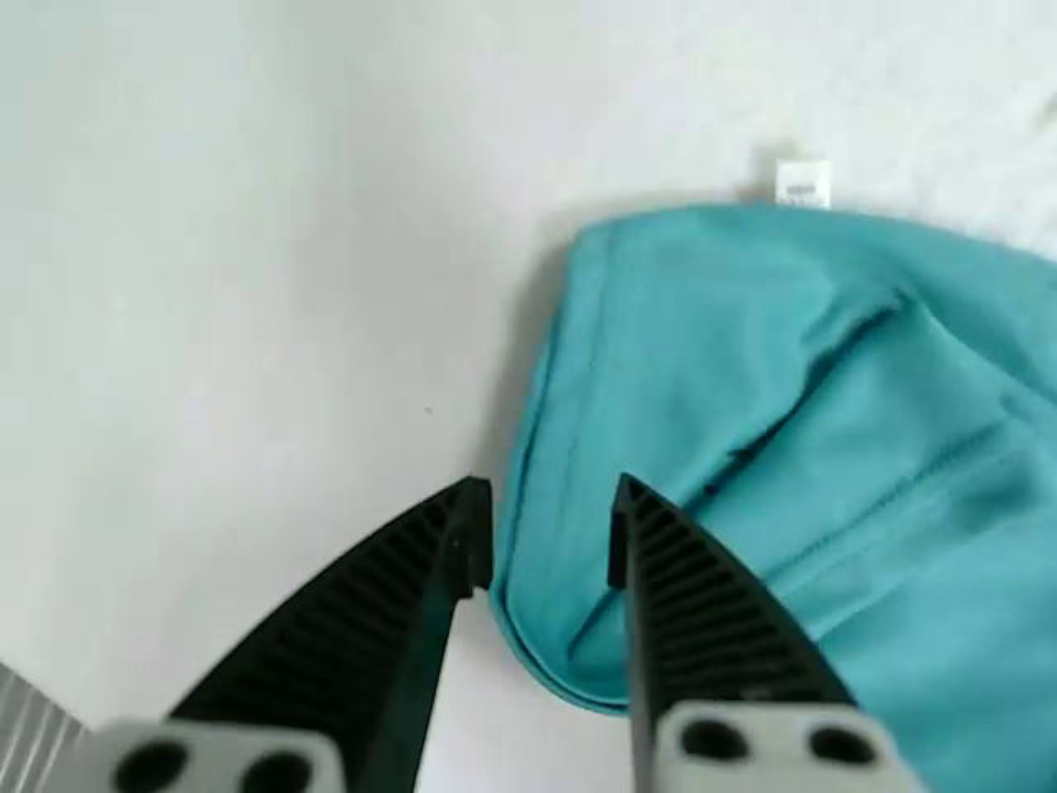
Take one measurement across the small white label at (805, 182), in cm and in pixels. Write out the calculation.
Physical span ~ 1.5 cm
Edges: (773, 180), (829, 184)
Span in pixels = sqrt((829 - 773)**2 + (184 - 180)**2) = 56 px
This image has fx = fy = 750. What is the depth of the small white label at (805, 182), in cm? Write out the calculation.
Distance from the camera = focal length * physical span / span in pixels = 750 * 1.5 / 56 = 20.1 cm
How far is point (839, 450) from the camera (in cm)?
20.1
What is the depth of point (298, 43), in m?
0.244
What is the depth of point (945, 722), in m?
0.192
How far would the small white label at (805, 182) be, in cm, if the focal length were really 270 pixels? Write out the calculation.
Distance from the camera = focal length * physical span / span in pixels = 270 * 1.5 / 56 = 7.2 cm
